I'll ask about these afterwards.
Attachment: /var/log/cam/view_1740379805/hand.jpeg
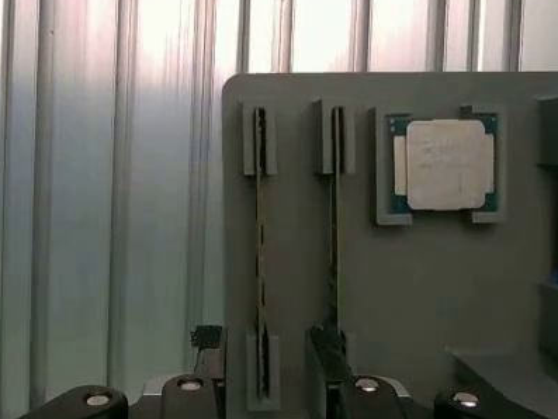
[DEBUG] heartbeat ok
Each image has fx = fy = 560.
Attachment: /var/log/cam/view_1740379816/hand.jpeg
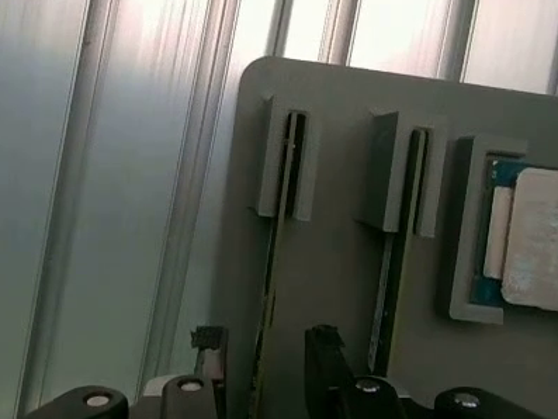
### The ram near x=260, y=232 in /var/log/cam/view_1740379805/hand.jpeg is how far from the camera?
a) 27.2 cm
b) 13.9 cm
a

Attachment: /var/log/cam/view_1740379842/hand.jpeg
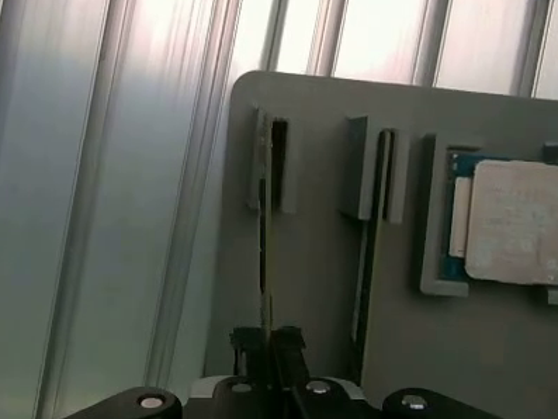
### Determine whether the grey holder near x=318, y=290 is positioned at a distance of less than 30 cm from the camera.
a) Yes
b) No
a

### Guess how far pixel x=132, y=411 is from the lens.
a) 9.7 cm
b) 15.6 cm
a

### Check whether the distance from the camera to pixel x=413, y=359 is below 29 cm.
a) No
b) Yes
b

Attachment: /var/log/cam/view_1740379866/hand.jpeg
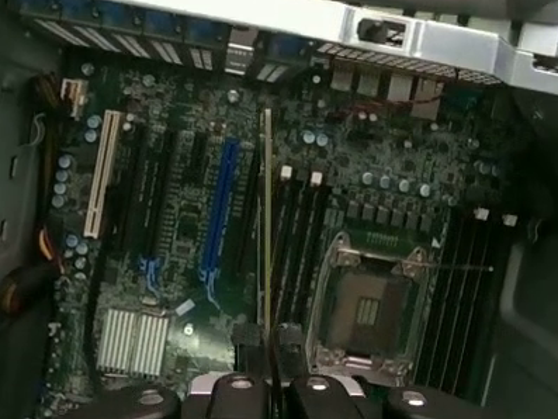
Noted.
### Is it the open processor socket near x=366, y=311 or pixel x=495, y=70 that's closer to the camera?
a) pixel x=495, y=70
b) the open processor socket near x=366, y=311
a

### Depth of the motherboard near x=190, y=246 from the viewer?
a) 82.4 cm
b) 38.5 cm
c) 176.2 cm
b

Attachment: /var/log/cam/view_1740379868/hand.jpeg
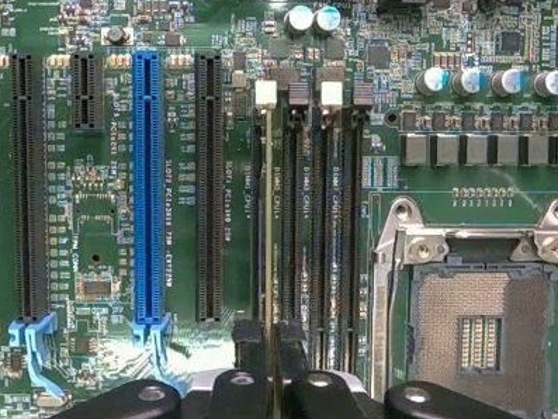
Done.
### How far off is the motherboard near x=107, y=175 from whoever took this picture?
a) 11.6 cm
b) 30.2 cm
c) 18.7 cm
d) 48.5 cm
c

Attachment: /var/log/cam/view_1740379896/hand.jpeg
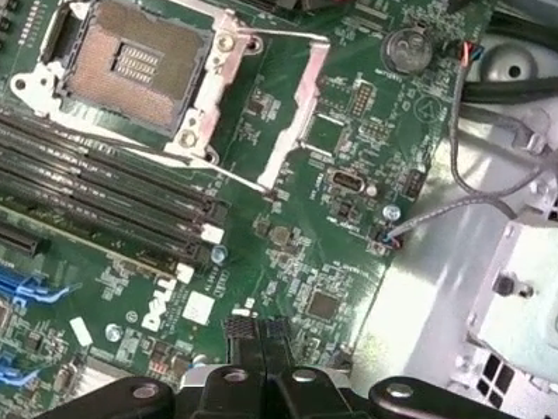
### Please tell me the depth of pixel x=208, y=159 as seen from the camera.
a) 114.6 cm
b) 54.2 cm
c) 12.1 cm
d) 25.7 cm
d

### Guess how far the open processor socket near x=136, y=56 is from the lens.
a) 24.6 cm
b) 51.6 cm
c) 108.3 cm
a

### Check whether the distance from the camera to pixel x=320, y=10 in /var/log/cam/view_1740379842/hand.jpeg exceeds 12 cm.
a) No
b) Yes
b

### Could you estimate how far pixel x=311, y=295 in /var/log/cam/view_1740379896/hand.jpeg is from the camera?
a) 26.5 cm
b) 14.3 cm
a

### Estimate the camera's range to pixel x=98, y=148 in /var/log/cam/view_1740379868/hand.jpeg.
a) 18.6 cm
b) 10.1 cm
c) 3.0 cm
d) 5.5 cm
a

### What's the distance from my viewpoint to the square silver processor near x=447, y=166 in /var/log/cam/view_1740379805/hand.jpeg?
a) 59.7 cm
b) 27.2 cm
b

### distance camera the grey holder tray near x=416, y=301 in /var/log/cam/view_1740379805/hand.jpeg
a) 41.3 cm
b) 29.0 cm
b

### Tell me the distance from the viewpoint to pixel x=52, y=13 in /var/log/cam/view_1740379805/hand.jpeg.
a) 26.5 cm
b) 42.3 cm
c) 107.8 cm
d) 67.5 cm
a

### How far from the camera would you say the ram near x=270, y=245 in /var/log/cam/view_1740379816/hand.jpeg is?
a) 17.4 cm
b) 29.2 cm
a

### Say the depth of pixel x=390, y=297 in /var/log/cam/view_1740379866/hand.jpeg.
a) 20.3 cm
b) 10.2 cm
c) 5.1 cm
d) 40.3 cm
d

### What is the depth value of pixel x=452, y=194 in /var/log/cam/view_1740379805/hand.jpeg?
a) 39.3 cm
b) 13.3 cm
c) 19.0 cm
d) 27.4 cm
d

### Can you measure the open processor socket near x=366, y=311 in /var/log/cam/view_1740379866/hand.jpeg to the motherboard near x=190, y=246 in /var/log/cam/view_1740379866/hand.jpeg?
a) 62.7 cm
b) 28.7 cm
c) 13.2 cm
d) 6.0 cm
c

